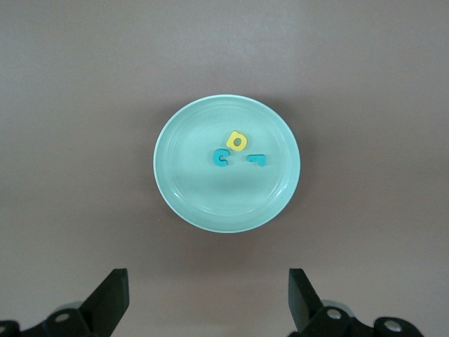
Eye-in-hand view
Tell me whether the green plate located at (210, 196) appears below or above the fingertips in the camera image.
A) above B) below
A) above

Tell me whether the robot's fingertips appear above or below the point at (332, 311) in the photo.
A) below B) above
B) above

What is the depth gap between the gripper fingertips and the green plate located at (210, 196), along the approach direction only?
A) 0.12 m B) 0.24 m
B) 0.24 m

